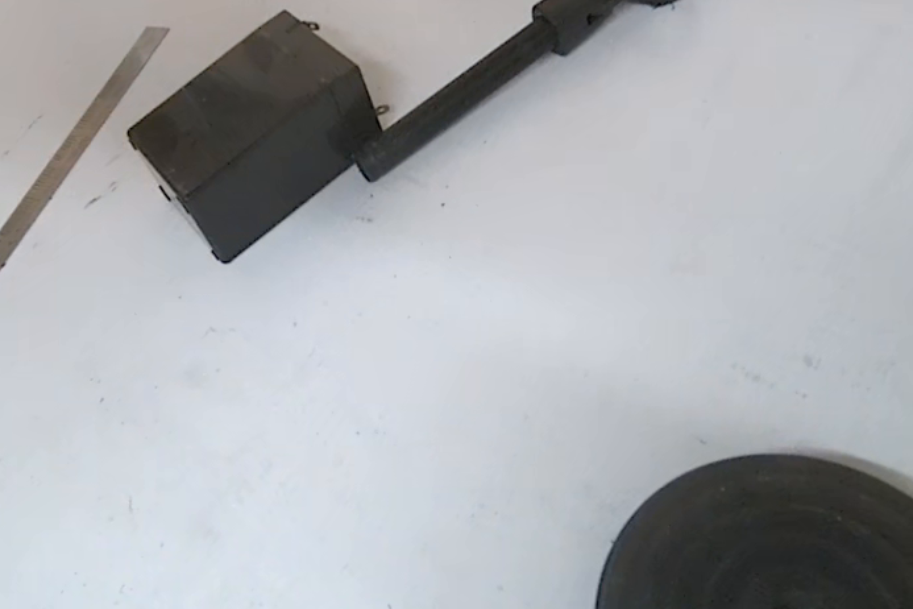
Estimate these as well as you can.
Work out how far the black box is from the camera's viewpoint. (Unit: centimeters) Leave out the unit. 40.2
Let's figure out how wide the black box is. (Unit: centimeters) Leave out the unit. 9.9
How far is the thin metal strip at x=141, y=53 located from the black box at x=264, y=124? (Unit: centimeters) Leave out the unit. 18.8
